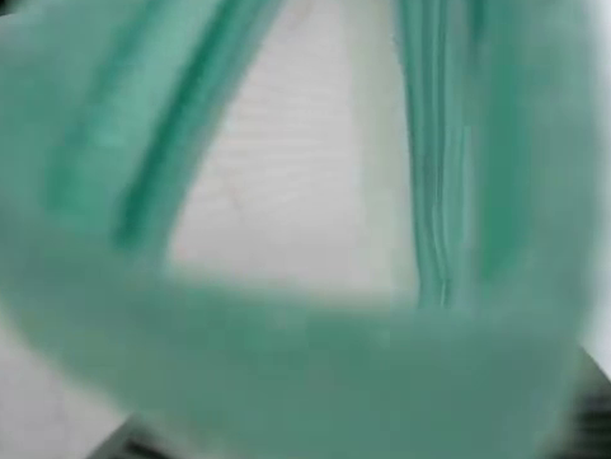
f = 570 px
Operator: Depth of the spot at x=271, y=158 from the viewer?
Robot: The spot at x=271, y=158 sits about 9.3 inches away.
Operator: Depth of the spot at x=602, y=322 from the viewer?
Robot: The spot at x=602, y=322 sits about 9.1 inches away.
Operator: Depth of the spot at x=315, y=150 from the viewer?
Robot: The spot at x=315, y=150 sits about 9.3 inches away.
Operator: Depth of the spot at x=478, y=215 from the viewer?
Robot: The spot at x=478, y=215 sits about 8.2 inches away.
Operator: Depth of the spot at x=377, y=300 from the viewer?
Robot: The spot at x=377, y=300 sits about 7.7 inches away.
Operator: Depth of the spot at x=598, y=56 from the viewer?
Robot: The spot at x=598, y=56 sits about 11.3 inches away.
